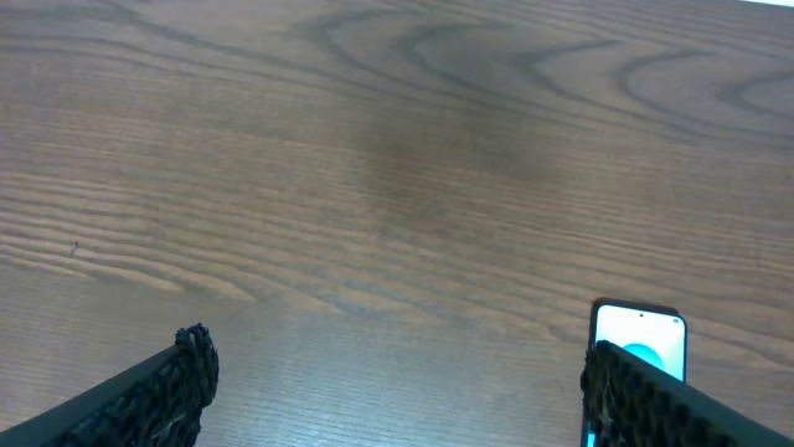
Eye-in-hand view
Measured from the fingertips, the phone is 30.4cm away.
